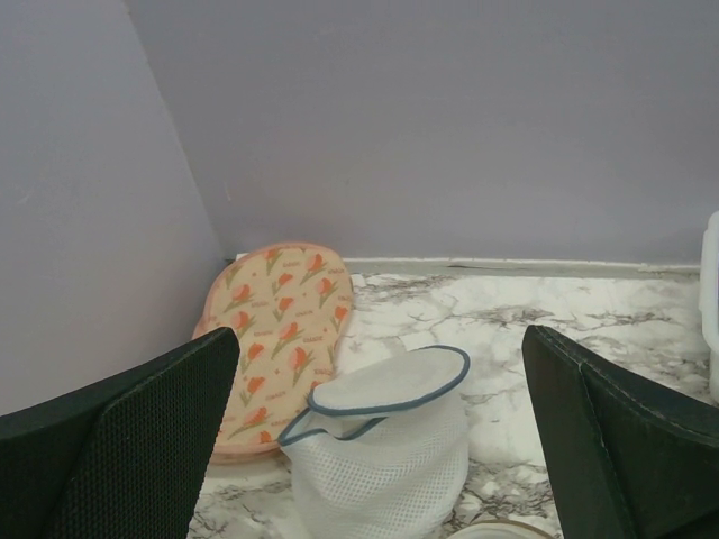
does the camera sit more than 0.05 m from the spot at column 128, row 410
yes

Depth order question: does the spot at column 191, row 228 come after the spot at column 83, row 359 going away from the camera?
yes

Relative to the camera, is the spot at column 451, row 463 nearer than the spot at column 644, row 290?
yes

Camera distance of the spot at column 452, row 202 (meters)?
0.645 m

